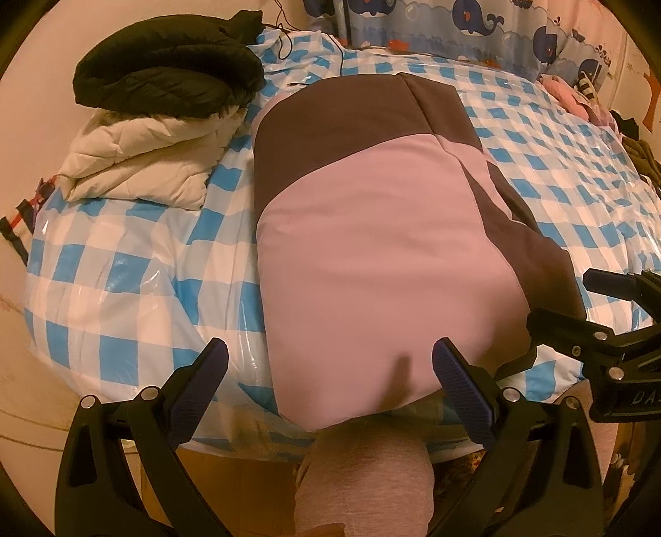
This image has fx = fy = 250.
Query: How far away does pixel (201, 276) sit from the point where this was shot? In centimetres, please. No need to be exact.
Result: ~28 cm
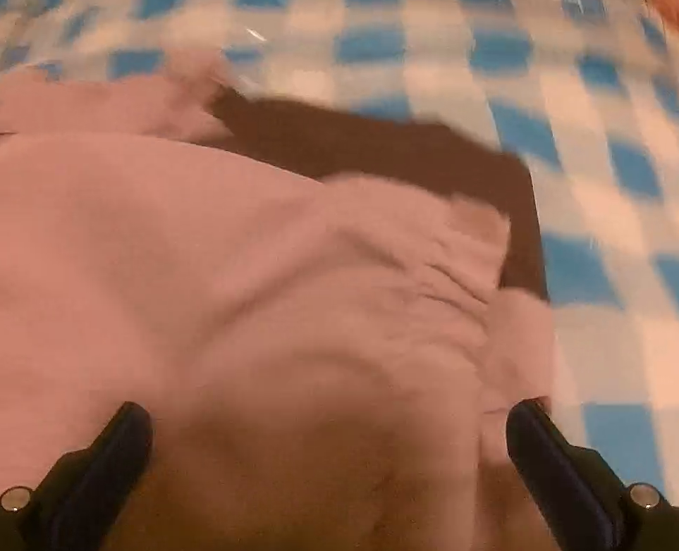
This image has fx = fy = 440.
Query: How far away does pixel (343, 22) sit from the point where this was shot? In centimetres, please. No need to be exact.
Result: ~37 cm
